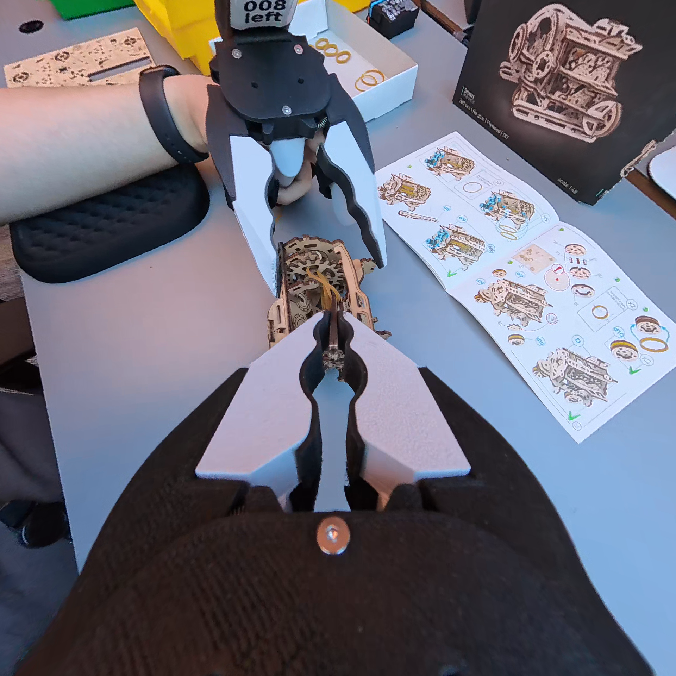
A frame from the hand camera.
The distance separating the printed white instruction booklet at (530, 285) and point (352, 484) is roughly 22.7 centimetres.
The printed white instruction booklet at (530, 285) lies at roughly 25.2 centimetres from the camera.
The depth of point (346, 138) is 19.9 centimetres.
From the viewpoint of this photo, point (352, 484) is 20.5 centimetres away.
